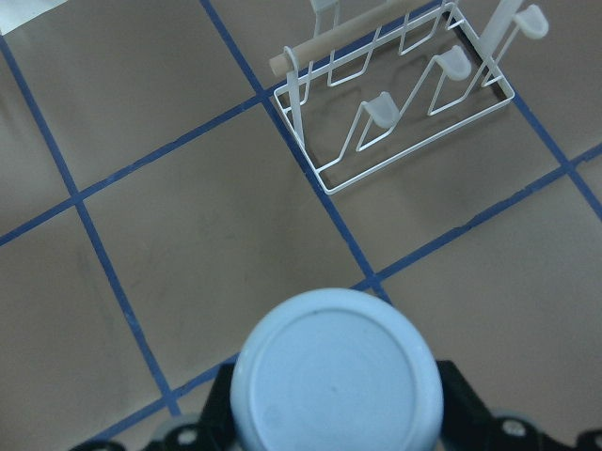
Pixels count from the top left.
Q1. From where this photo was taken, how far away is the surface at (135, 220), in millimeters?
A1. 478 millimeters

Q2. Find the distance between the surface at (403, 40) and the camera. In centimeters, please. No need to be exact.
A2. 50 centimeters

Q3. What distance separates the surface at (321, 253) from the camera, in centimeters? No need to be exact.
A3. 46 centimeters

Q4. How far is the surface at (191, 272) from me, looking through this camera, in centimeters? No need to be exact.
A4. 46 centimeters

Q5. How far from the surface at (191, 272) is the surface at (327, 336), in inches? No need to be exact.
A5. 14 inches

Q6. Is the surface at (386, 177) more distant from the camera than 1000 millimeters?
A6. no

